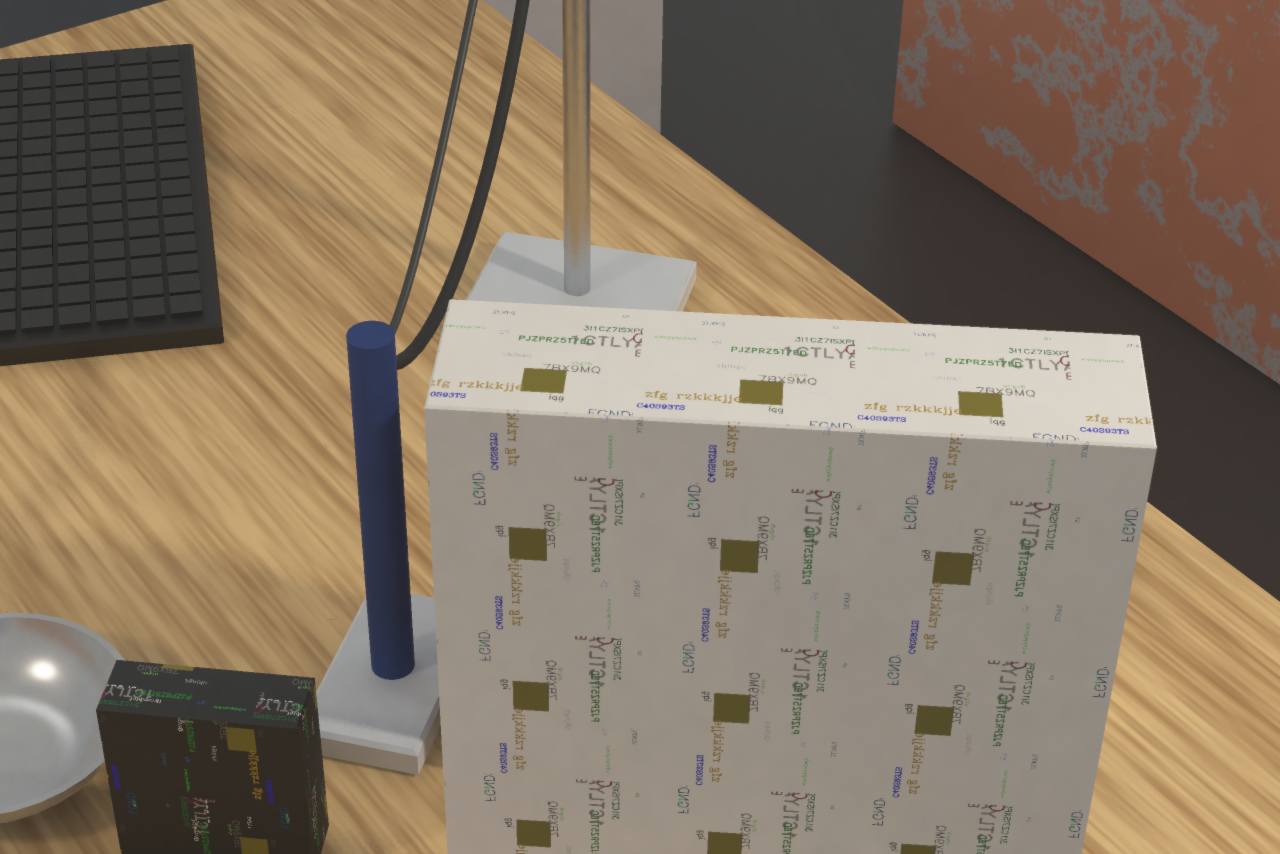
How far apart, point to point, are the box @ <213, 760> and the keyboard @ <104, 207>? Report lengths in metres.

0.48

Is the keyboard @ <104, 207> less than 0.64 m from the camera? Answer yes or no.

no

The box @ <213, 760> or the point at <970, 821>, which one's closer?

point at <970, 821>

